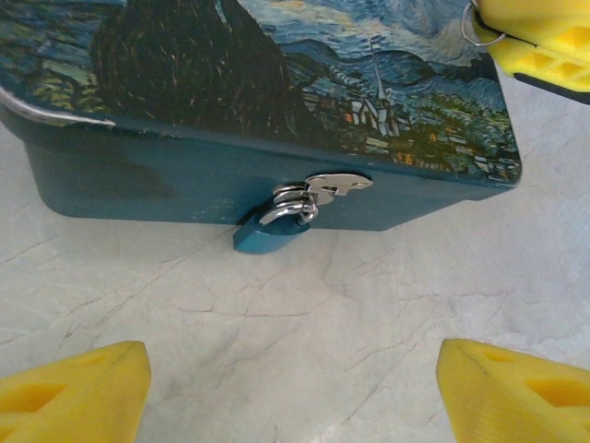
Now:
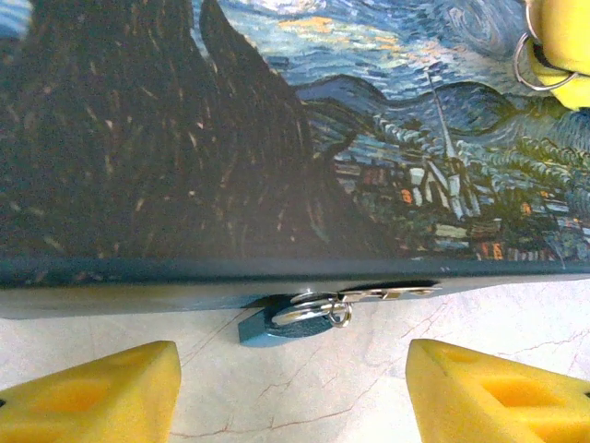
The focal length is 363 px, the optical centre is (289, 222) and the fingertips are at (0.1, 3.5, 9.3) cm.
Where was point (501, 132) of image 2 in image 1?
[420, 86]
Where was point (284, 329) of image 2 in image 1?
[267, 226]
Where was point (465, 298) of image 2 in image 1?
[411, 247]
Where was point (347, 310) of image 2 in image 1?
[312, 209]
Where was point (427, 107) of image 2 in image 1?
[367, 64]
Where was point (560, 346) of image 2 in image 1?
[487, 298]
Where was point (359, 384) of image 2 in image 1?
[317, 297]
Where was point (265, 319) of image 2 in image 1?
[255, 223]
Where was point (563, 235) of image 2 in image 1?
[459, 158]
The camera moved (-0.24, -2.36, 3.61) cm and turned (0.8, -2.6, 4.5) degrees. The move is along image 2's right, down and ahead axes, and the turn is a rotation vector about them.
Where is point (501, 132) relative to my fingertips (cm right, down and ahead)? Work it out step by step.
In image 1: (420, 86)
Lens distortion: small
With the camera's turn undone = (420, 86) rotated by (-0.8, 2.6, -4.5) degrees = (427, 79)
Disparity in x = 427 − 501 = -74 px
Pixels from centre = 427 − 289 = 138 px
Depth = (focal length × move right − pixels from centre × move ahead) ÷ disparity = (363 × (-0.24) − 138 × 3.61) ÷ (-74) = (-87.12 − 498.18) ÷ (-74) = -585.3 ÷ (-74) = 7.9 cm
Right of the camera = (x − centre x) × depth ÷ focal length = (501 − 289) × 7.9 ÷ 363 = 4.6 cm
Down from the camera = (y − centre y) × depth ÷ focal length = (132 − 222) × 7.9 ÷ 363 = -2.0 cm
Offset = (right, down, depth) − fingertips = (4.6, -2.0, 7.9) − (0.1, 3.5, 9.3) = (4.5, -5.5, -1.4) cm
Between the fingers? no
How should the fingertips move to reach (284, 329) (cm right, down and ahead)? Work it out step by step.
In image 1: (267, 226)
Lens distortion: small
With the camera's turn undone = (267, 226) rotated by (-0.8, 2.6, -4.5) degrees = (284, 232)
Disparity in y = 232 − 329 = -97 px
Pixels from centre = 232 − 222 = 10 px
Depth = (focal length × move down − pixels from centre × move ahead) ÷ disparity = (363 × (-2.36) − 10 × 3.61) ÷ (-97) = (-856.68 − 36.1) ÷ (-97) = -892.78 ÷ (-97) = 9.2 cm
Right of the camera = (x − centre x) × depth ÷ focal length = (284 − 289) × 9.2 ÷ 363 = -0.1 cm
Down from the camera = (y − centre y) × depth ÷ focal length = (329 − 222) × 9.2 ÷ 363 = 2.7 cm
Offset = (right, down, depth) − fingertips = (-0.1, 2.7, 9.2) − (0.1, 3.5, 9.3) = (-0.2, -0.8, -0.1) cm
Between the fingers? yes
